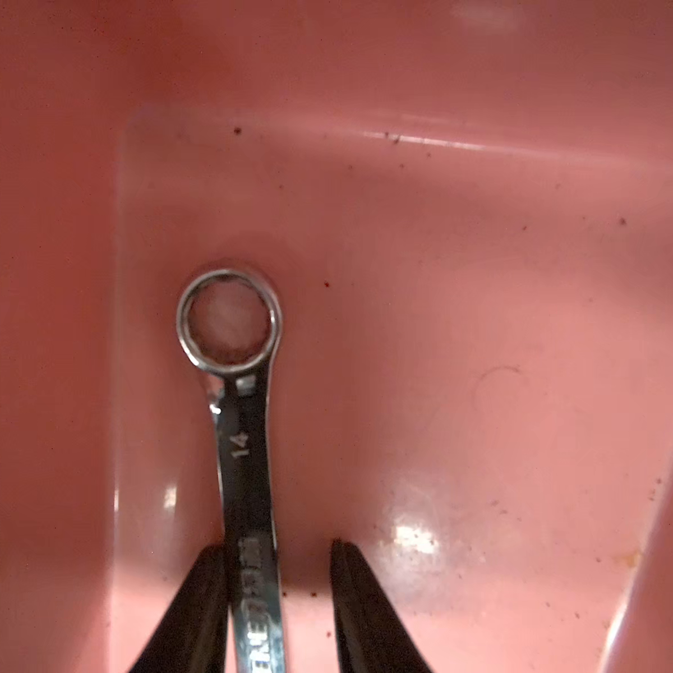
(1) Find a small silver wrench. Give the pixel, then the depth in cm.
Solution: <244, 455>, 8.3 centimetres
